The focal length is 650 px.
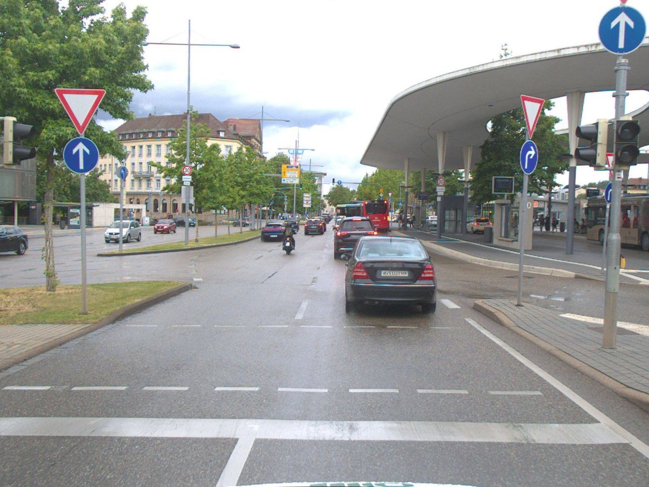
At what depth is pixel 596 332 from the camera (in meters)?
9.29

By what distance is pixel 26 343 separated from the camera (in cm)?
859

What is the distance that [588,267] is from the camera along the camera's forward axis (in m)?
20.3

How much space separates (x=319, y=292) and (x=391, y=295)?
4.28 m

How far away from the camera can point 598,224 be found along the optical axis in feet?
137

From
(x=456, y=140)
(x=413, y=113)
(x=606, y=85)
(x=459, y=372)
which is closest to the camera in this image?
(x=459, y=372)

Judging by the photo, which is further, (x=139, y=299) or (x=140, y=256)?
(x=140, y=256)

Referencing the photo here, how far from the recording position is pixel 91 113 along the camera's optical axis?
1114cm

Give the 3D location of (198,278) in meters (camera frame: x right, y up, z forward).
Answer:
(-3.65, -0.97, 19.07)

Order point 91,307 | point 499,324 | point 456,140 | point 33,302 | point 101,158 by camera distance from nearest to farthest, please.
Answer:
point 499,324, point 91,307, point 33,302, point 101,158, point 456,140

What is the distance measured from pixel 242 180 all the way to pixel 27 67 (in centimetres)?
4908

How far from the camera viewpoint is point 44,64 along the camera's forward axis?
12832 millimetres

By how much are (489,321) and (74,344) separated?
6339mm

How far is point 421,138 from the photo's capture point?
5043 centimetres

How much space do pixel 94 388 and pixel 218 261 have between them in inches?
796

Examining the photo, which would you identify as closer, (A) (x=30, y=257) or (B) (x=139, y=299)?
(B) (x=139, y=299)

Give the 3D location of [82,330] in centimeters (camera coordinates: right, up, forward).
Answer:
(-355, -121, 963)

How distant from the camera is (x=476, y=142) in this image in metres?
53.4

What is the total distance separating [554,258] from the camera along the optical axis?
24387mm

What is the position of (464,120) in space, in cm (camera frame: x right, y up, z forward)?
(888, 741, 4144)

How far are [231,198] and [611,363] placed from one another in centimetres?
4440

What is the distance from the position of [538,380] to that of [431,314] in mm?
4813

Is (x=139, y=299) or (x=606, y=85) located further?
(x=606, y=85)
